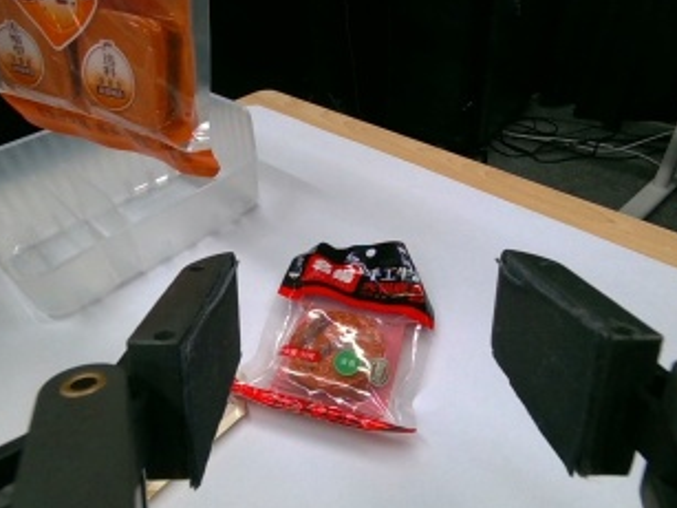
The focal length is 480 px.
What's the range from the camera to the point at (40, 376)? Use cm. About 32.5 cm.
Compare the point at (578, 27) with the point at (415, 259): which one is closer to the camera? That would be the point at (415, 259).
Estimate the true distance between the point at (186, 54) and the point at (137, 23). Use cm. Just about 3.0 cm.
